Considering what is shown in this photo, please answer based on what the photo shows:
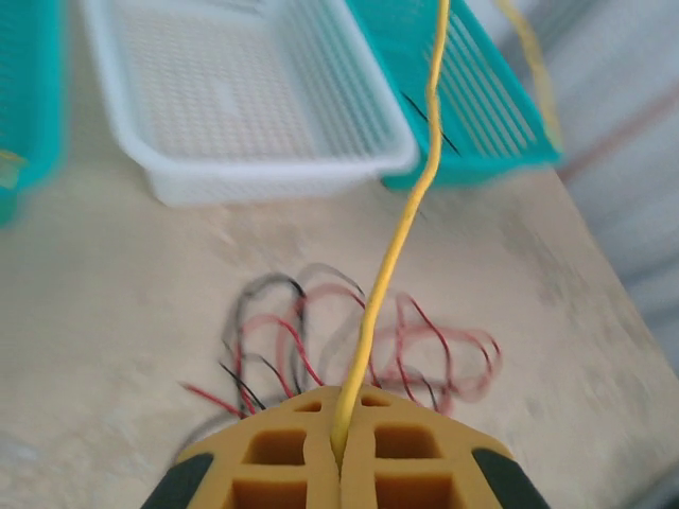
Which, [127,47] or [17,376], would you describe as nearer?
[17,376]

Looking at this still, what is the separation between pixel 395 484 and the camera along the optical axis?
0.059 metres

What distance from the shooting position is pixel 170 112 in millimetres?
412

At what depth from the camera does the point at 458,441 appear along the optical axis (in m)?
0.065

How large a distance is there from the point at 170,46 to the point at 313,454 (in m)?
0.502

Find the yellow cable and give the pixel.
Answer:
[398, 239]

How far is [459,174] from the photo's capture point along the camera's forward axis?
0.493m

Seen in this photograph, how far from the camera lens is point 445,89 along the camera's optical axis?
661 millimetres

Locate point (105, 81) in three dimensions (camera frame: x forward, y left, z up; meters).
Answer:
(0.277, 0.156, 0.116)

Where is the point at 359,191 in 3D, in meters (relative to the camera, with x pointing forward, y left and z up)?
(0.487, -0.028, 0.071)

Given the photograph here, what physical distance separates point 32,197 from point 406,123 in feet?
1.094

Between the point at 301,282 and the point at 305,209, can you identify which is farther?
the point at 305,209

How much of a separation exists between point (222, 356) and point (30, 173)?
18.3cm

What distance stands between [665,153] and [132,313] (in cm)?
79.4

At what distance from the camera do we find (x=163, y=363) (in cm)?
31.1

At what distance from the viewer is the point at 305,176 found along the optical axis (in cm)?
32.9

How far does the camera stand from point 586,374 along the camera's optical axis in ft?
1.683

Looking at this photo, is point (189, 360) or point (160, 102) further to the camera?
point (160, 102)
